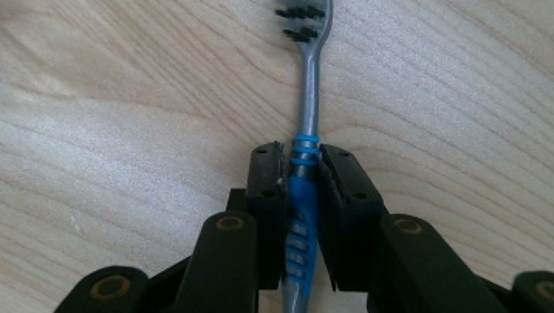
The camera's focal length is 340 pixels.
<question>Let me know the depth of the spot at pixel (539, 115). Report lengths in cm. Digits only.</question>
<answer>11.2</answer>
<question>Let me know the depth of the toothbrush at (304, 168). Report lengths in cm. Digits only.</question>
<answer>9.2</answer>
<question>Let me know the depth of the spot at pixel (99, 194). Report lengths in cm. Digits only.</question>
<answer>10.7</answer>
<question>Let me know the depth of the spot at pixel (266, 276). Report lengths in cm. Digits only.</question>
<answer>8.0</answer>
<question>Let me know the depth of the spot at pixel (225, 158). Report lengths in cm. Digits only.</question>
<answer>10.8</answer>
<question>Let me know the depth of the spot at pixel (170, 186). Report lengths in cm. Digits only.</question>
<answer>10.8</answer>
